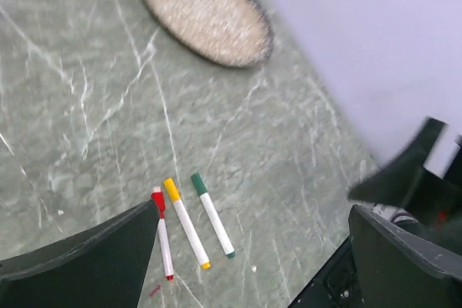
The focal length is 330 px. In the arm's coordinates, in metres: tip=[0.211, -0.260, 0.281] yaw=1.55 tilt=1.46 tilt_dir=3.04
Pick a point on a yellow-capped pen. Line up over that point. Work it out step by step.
Yellow-capped pen: pixel (170, 186)
Spot straight below the gripper: (110, 298)
Gap right in the image ~ 0.035 m
Gap up in the image ~ 0.139 m
Image right, in the arm's axes = (cos(yaw), sin(yaw)) = (cos(1.55), sin(1.55)) = (0.021, 1.000)
Image up, in the arm's axes = (-sin(yaw), cos(yaw)) = (-1.000, 0.021)
Move = gap right * image right + gap up * image up = 0.035 * (0.021, 1.000) + 0.139 * (-1.000, 0.021) = (-0.138, 0.038) m
Target = tip + move = (0.211, -0.260) + (-0.138, 0.038) = (0.073, -0.222) m
Length of the move = sqrt((-0.138)**2 + 0.038**2) = 0.143 m
Lined up to begin with (within 0.02 m)? 0.143 >= 0.02, so no
